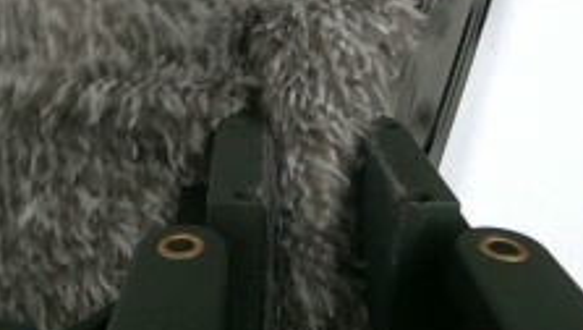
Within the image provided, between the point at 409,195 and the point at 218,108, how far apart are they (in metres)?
0.036

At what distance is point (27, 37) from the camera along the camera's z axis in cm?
10.8

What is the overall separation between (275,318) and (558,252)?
108mm

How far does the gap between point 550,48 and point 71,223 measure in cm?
14.8

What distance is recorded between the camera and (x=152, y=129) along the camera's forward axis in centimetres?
9.2

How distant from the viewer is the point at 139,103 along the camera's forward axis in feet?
0.302

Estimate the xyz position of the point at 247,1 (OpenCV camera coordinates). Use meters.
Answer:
(-0.008, -0.030, 0.100)

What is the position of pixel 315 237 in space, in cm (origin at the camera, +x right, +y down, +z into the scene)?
(0.3, 1.0, 8.3)

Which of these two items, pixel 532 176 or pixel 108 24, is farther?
pixel 532 176

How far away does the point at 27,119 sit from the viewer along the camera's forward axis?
9.3cm

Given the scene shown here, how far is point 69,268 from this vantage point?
9.0 centimetres

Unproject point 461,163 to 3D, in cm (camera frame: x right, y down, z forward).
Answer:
(4.7, -0.1, 16.1)

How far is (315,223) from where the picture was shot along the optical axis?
0.083 m

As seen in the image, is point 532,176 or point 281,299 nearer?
point 281,299

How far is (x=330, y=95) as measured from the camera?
3.52 inches

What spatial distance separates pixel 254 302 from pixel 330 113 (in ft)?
0.102

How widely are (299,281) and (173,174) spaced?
0.027 metres

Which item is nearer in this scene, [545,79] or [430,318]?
[430,318]

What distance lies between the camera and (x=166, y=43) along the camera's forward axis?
97 millimetres

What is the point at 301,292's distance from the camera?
83 millimetres

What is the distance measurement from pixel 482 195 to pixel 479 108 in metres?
0.025

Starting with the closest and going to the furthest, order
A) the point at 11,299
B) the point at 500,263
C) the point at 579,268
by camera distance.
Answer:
the point at 500,263 → the point at 11,299 → the point at 579,268

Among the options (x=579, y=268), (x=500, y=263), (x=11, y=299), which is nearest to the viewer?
(x=500, y=263)
